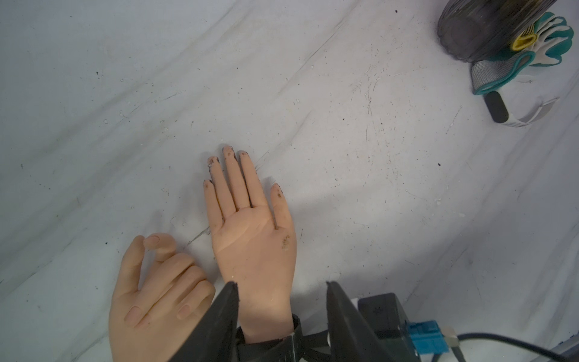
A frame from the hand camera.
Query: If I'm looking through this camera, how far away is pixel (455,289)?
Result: around 26.0 cm
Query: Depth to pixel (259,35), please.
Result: around 28.8 cm
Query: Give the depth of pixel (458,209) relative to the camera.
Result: around 27.9 cm
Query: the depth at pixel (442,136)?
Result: around 29.5 cm
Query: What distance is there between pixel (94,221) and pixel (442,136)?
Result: around 46.0 cm
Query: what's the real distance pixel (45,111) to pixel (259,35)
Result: around 27.8 cm
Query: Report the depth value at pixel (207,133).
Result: around 25.8 cm
